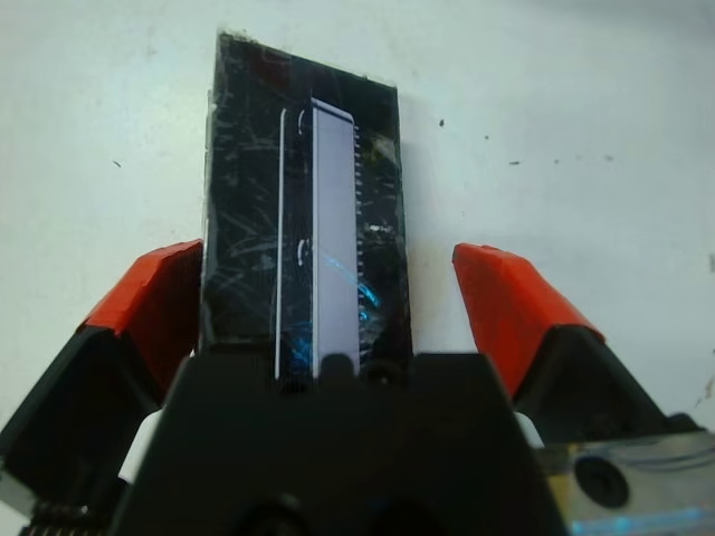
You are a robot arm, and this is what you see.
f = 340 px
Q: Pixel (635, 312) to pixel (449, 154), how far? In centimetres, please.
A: 9.9
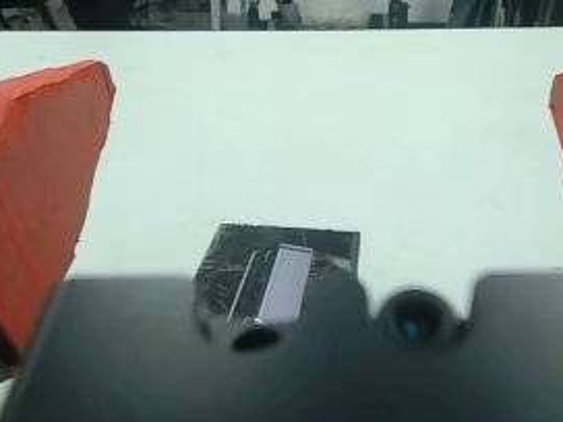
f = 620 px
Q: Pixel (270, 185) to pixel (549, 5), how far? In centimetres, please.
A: 209.0
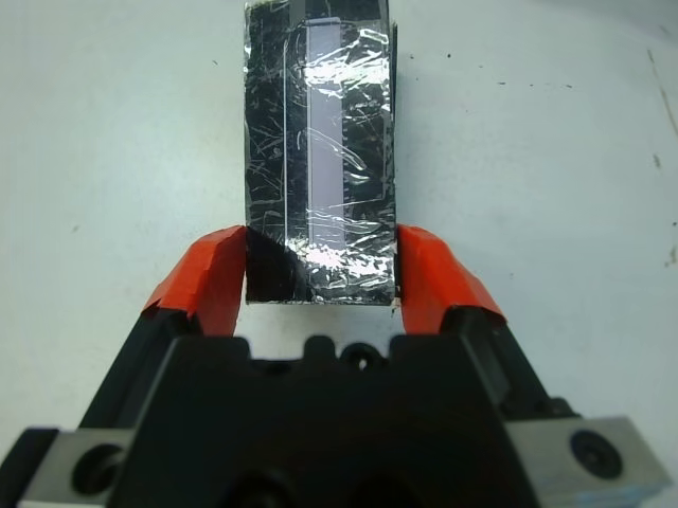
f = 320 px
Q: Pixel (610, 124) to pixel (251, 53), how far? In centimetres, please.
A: 18.1
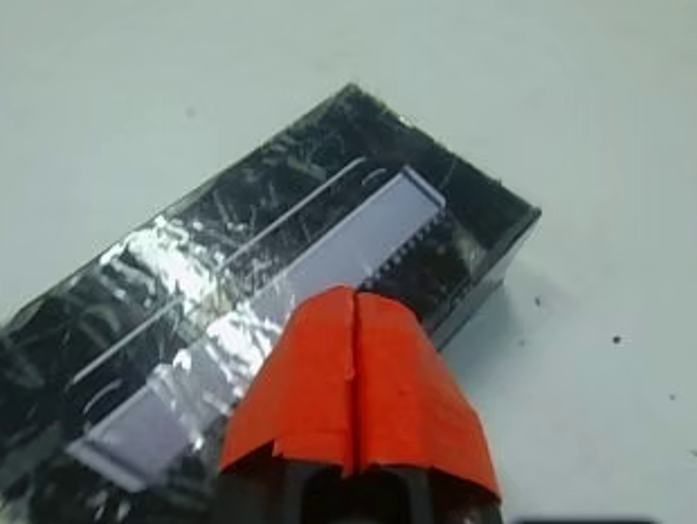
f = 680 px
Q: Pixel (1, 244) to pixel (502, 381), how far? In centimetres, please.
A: 11.1
